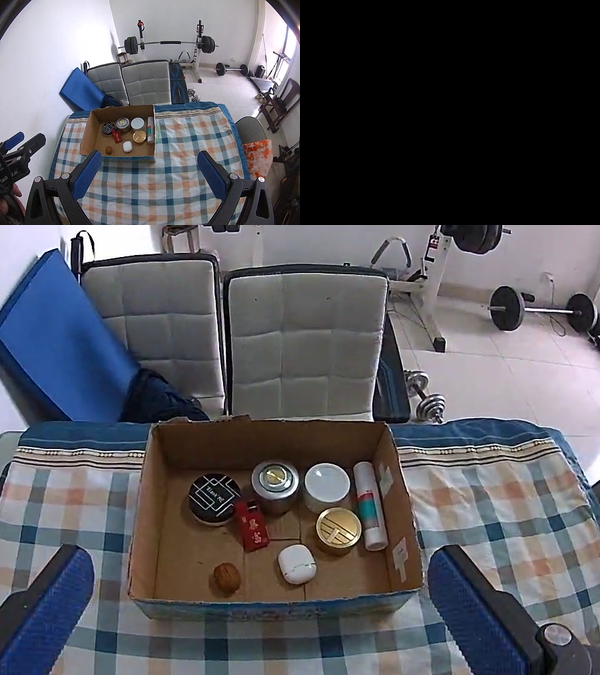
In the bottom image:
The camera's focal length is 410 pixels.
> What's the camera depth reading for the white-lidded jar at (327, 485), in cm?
Approximately 56.9 centimetres
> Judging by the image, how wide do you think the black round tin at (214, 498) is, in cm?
Approximately 6.8 centimetres
